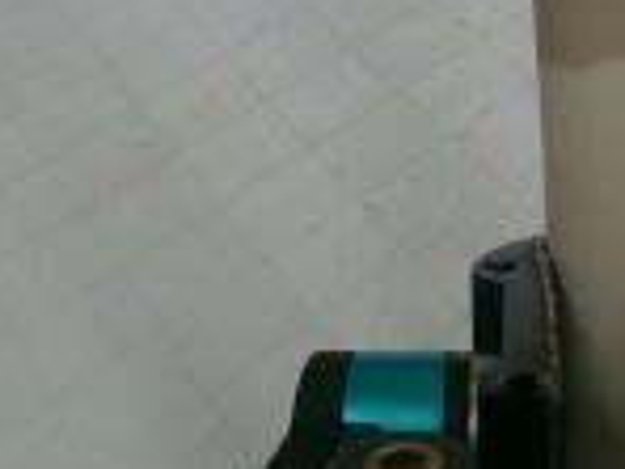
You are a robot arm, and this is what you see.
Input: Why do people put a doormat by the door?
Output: To wipe dirt off shoes
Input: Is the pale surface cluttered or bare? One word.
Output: Bare
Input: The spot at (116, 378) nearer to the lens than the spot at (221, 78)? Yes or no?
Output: Yes
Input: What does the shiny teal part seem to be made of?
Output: It seems to be made of coloured metal.
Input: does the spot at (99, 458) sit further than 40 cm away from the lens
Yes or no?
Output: No
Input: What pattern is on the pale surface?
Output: It has a grid of thin, faint lines, like tiles.
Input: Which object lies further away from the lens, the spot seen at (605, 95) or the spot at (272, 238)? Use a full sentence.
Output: As for the spot seen at (605, 95) and the spot at (272, 238), the farther away is the spot at (272, 238).
